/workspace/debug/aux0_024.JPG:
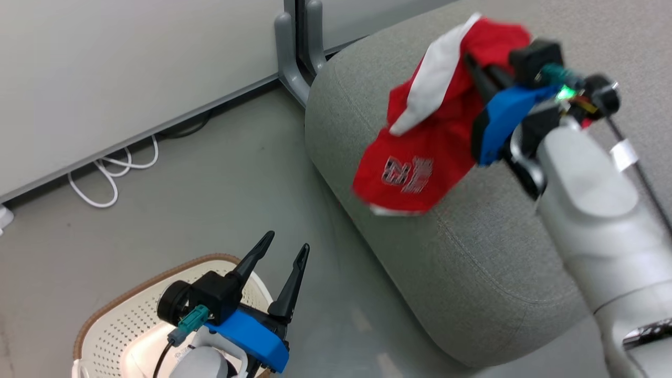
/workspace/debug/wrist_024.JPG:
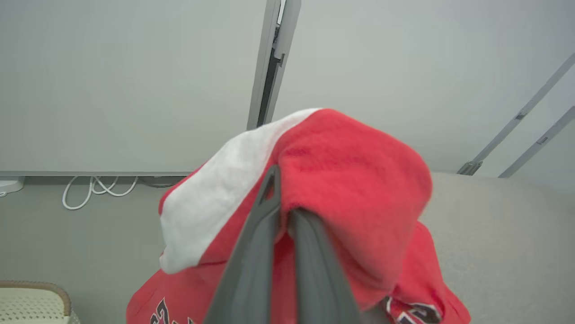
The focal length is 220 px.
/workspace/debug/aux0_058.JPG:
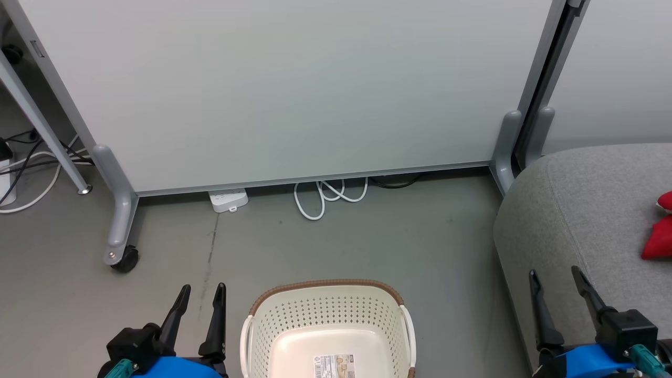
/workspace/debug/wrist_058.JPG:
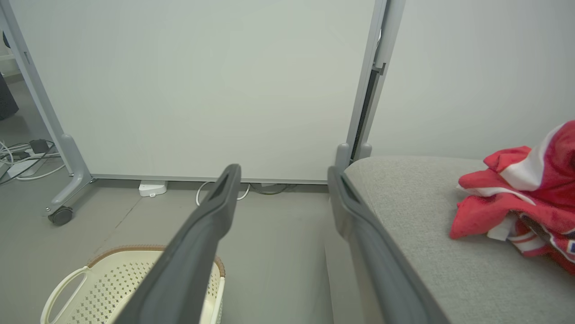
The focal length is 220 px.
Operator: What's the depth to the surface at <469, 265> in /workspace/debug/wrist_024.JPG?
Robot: 34.4 cm
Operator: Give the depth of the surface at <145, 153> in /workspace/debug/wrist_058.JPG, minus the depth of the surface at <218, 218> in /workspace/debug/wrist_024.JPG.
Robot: 64.6 cm
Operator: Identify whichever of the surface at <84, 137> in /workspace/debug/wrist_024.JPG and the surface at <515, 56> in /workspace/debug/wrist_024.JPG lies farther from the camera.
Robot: the surface at <515, 56> in /workspace/debug/wrist_024.JPG
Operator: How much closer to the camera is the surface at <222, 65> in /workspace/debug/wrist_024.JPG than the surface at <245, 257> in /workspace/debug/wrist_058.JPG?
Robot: 10.3 cm
